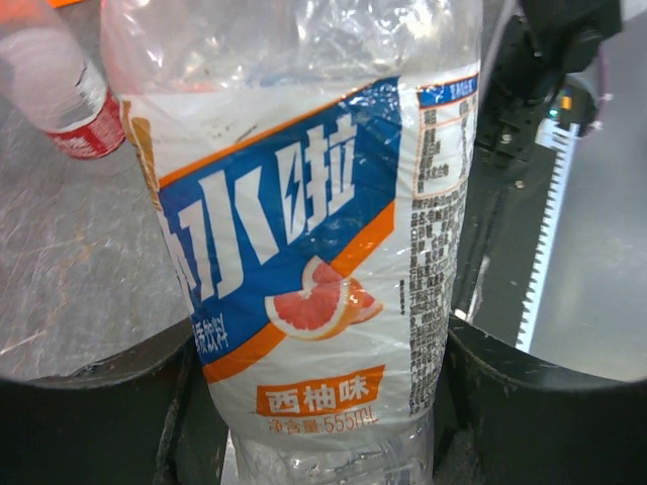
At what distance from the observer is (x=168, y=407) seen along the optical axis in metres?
0.079

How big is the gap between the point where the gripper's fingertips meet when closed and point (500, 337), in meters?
0.295

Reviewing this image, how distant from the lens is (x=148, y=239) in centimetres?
37.6

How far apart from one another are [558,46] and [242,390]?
429 mm

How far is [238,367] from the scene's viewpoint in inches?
2.95

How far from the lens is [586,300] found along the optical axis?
0.401 m

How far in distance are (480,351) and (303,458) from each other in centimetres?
4.5

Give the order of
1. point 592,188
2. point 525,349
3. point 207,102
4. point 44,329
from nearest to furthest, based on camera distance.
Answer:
point 207,102
point 44,329
point 525,349
point 592,188

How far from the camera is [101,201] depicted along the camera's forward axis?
1.250ft

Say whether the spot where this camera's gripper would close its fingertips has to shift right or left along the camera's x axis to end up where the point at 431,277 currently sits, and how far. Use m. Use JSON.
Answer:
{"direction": "right", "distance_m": 0.021}

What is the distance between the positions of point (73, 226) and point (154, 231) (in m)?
0.075

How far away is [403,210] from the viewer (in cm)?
6.4

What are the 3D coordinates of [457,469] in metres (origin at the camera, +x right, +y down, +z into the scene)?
(0.030, 0.052, 0.091)

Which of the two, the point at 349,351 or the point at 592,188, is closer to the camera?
the point at 349,351

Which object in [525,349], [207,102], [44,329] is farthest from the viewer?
[525,349]

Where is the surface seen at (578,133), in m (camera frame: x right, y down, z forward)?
(0.293, -0.129, 0.460)

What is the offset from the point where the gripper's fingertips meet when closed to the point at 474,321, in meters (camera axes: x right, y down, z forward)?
(0.143, 0.056, 0.234)

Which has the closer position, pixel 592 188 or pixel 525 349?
pixel 525 349

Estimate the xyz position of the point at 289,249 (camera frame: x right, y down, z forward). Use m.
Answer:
(-0.006, 0.001, 0.064)

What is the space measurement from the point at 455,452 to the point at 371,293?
0.052 metres

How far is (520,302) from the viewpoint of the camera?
0.393 m

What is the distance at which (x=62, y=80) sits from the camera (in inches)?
10.42

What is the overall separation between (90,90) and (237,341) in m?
0.300

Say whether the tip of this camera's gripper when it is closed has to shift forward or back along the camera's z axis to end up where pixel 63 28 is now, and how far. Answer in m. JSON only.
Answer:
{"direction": "forward", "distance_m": 0.115}

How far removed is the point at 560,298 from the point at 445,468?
36.4cm

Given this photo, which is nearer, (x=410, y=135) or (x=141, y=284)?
(x=410, y=135)

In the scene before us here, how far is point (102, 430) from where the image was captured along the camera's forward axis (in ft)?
0.185
